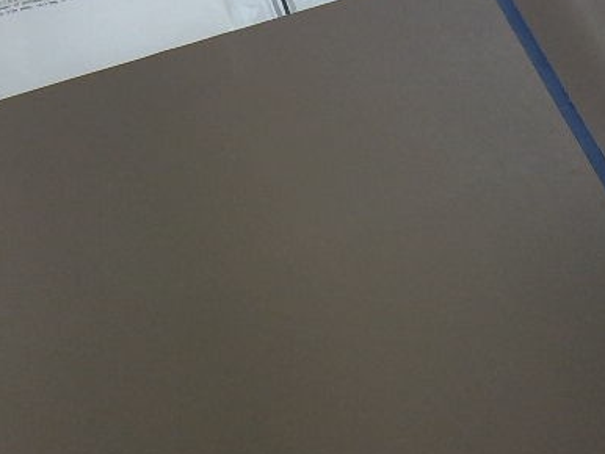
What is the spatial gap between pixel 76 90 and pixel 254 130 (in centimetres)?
12.0

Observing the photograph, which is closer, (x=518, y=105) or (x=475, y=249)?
(x=475, y=249)

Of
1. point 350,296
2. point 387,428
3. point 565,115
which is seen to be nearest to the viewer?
point 387,428

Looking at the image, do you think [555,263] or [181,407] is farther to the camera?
[555,263]

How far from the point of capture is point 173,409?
39.7 cm

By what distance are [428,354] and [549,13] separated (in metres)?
0.255

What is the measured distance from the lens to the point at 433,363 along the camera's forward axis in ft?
1.326

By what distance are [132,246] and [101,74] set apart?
125 millimetres

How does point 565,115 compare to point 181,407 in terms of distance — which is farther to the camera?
point 565,115

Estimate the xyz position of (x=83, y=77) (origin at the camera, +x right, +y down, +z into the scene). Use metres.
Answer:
(-0.142, -0.097, 0.481)

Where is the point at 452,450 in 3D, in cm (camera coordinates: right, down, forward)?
(8.0, 12.0, 38.6)

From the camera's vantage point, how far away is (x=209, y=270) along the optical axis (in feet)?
1.404

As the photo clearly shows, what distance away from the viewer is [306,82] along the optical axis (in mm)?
477

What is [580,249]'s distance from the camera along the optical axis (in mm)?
429

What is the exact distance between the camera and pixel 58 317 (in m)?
0.418

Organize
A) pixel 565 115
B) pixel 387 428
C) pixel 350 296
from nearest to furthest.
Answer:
pixel 387 428
pixel 350 296
pixel 565 115

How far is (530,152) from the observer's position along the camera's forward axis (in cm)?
45.5

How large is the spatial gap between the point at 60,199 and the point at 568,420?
0.320 m

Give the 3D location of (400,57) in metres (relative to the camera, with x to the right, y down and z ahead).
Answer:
(0.065, -0.113, 0.484)

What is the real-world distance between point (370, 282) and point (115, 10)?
0.361m

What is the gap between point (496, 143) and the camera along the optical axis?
45.8cm

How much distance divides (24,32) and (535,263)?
45.9 cm

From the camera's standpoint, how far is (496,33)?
490 millimetres
